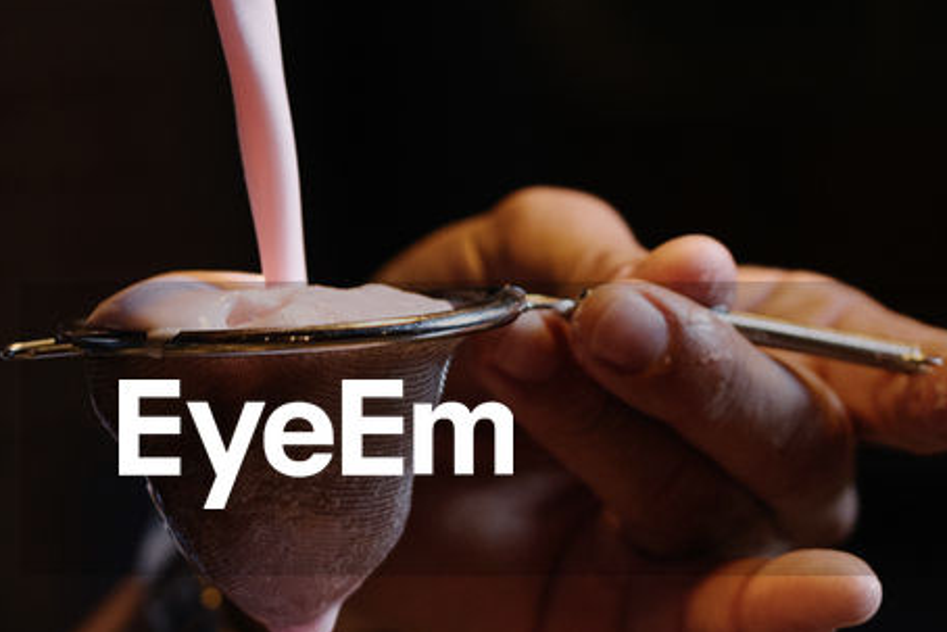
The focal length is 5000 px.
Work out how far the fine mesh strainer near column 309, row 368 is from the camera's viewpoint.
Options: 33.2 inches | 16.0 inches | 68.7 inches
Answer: 33.2 inches
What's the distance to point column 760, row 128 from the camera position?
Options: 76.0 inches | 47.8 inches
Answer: 47.8 inches
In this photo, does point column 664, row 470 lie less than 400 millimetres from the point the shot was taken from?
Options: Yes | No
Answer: No
